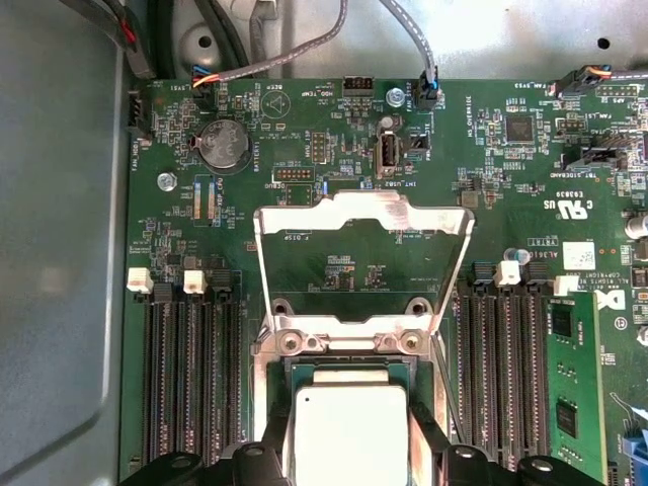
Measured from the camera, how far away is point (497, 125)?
166 mm

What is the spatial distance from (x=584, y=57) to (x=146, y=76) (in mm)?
195

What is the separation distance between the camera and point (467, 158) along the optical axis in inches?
6.48

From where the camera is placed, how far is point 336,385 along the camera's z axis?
5.81 inches

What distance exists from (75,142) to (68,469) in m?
0.107

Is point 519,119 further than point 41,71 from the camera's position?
Yes

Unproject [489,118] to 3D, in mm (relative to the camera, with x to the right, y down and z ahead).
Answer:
(69, -54, 166)

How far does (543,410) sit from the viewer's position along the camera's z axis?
5.96 inches

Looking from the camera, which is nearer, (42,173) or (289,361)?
(42,173)

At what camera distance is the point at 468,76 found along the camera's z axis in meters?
0.182

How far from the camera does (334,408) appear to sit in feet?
0.477

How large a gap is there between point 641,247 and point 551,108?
67 millimetres

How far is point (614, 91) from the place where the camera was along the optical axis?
0.547ft

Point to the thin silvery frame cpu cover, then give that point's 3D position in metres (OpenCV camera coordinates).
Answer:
(365, 215), at (0.011, -0.009, 0.110)

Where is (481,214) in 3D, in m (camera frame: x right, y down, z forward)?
(0.064, -0.014, 0.163)

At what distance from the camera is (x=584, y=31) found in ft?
0.602

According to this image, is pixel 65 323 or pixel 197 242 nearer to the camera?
pixel 65 323
